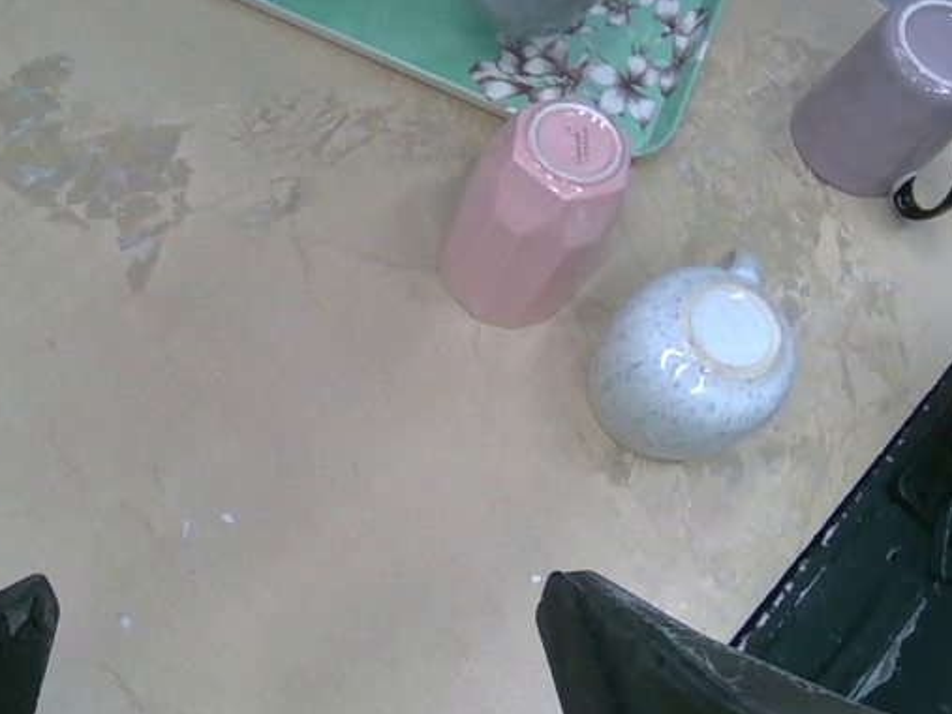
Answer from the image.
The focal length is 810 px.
How far does the hand need to go straight ahead to be even with the pink mug at (541, 201)? [inches] Tell me briefly.
Answer:
The pink mug at (541, 201): 10.4 in.
Need the left-right offset of the pink mug at (541, 201) wrt the fingertips. [inches] Tell me briefly.
Answer:
Just about 3.7 in right.
